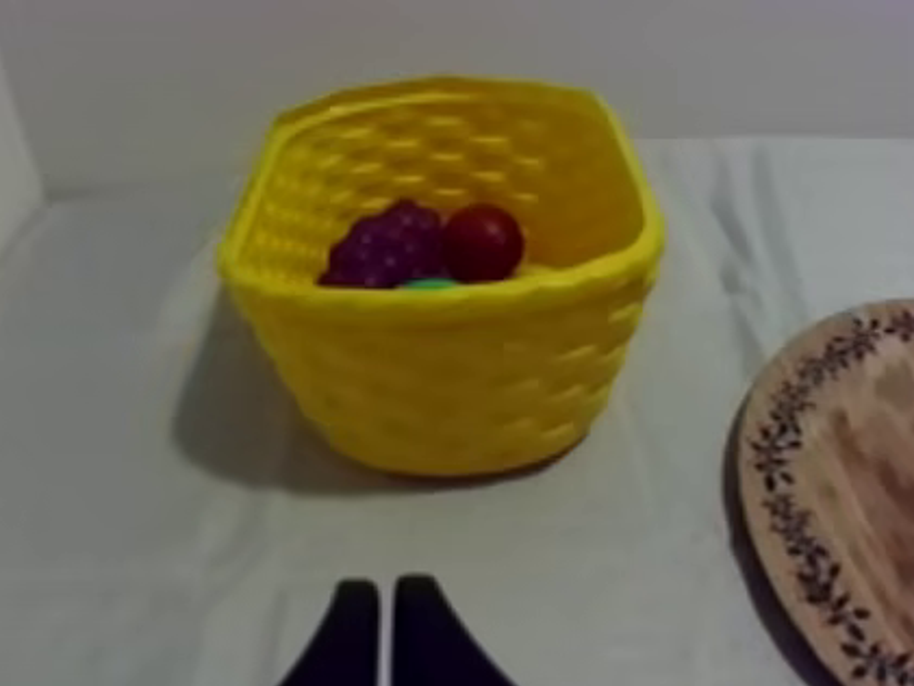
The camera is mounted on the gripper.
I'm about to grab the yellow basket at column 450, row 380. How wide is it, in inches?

7.2 inches

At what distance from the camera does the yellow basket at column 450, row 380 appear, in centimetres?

34.7 centimetres

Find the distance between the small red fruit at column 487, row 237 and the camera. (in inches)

18.2 inches

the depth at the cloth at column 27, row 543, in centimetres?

40.6 centimetres

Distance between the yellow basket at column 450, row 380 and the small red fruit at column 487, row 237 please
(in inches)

5.8 inches

